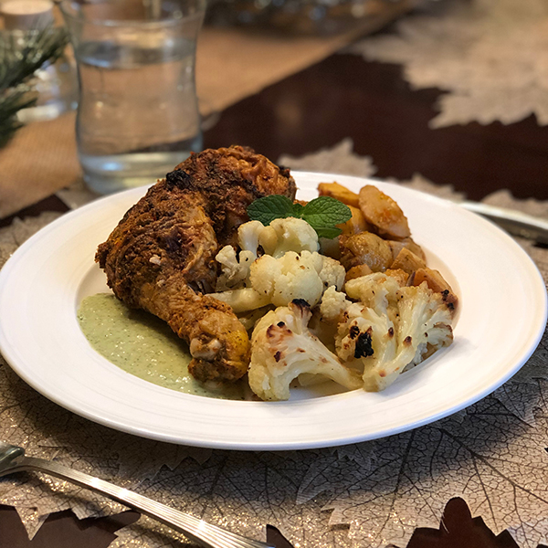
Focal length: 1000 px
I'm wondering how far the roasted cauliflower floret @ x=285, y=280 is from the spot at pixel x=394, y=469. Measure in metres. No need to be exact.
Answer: 0.11
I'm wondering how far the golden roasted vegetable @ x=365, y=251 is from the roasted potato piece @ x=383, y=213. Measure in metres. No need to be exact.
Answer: 0.04
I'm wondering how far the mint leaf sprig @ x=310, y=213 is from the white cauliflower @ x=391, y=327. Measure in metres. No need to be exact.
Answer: 0.09
